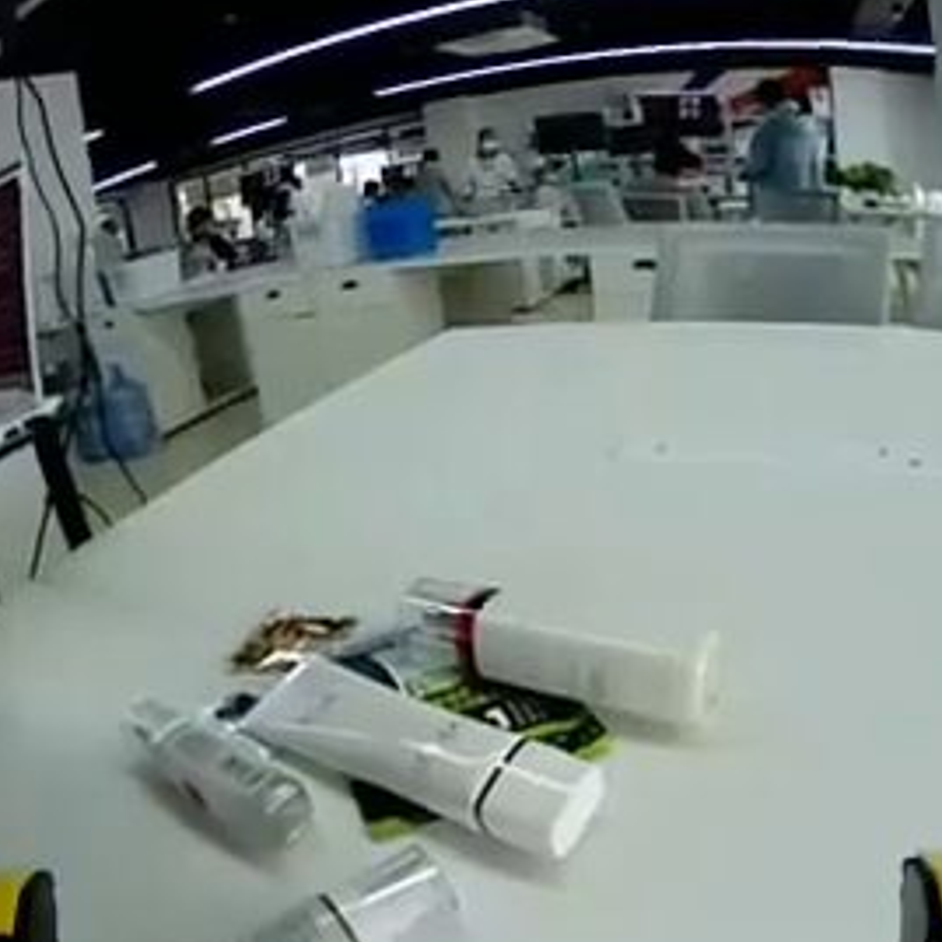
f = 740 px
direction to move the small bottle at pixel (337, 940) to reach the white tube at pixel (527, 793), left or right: right
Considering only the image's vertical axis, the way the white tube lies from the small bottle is up.
